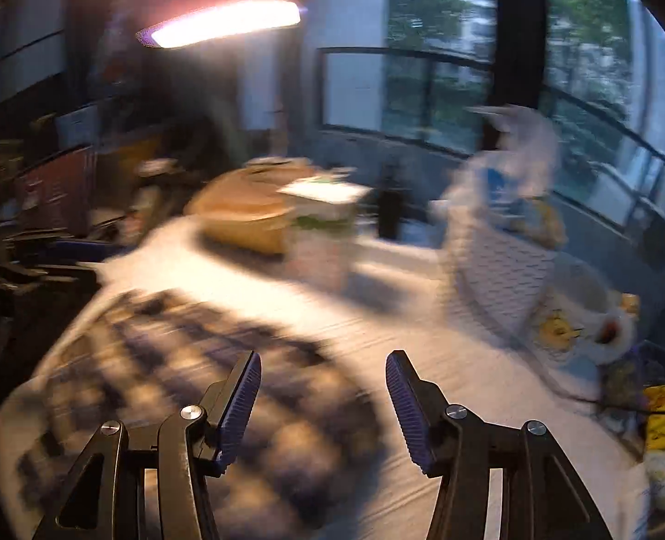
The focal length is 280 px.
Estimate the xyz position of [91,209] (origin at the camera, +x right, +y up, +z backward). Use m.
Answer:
(-0.409, 0.112, -0.347)

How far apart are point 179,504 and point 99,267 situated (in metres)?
0.423

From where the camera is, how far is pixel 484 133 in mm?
270

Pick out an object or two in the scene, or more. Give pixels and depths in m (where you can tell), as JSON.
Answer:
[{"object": "pants", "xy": [197, 384]}, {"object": "lamp", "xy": [224, 22]}, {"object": "white basket", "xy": [501, 264], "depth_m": 0.199}, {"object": "mug", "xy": [575, 319]}]

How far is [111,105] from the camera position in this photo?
0.348m

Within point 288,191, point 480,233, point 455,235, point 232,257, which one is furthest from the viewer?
point 232,257

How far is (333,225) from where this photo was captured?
24.6 cm

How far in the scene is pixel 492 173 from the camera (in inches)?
6.94

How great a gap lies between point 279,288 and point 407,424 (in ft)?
0.773

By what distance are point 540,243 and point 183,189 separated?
453 millimetres

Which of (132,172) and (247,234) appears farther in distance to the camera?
(132,172)

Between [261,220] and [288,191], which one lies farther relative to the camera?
[261,220]

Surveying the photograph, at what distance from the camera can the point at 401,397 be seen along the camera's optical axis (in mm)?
93

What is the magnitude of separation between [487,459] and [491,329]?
214 millimetres

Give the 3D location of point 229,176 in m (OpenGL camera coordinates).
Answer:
(-0.148, 0.138, -0.377)

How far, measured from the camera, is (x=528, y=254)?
0.180m

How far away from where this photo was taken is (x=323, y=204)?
24.0 centimetres

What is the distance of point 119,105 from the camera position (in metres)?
0.353
